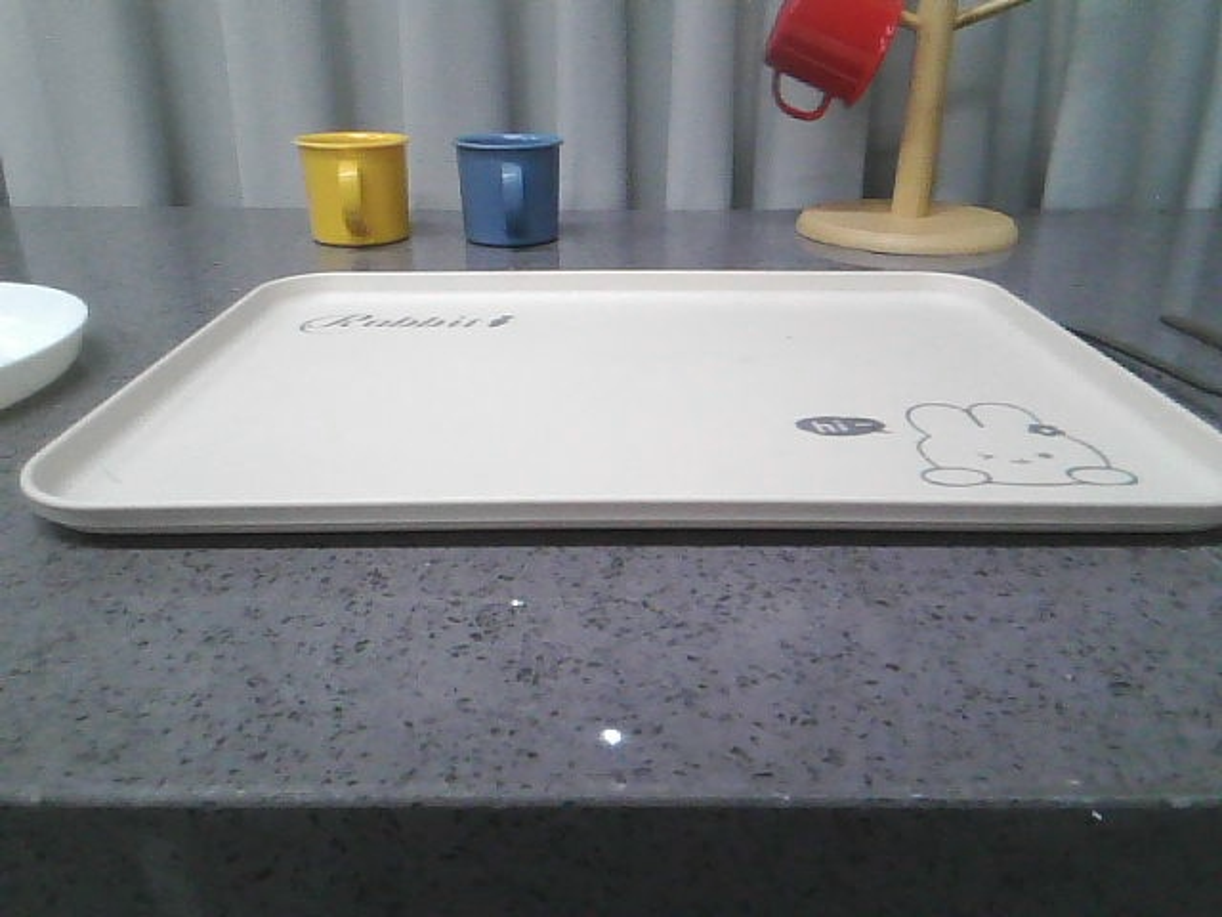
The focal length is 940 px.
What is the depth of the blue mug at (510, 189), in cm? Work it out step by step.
True size ≈ 6.4 cm
Endpoints: (463, 189), (558, 189)
Apparent size = 558 - 463 = 95 px
Depth = focal length * true size / apparent size = 940 * 6.4 / 95 = 63.3 cm
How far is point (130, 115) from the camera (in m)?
0.751
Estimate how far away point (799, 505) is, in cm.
26.2
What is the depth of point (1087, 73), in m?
0.730
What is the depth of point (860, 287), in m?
0.502
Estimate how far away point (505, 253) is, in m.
0.638
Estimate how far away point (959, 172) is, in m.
0.764
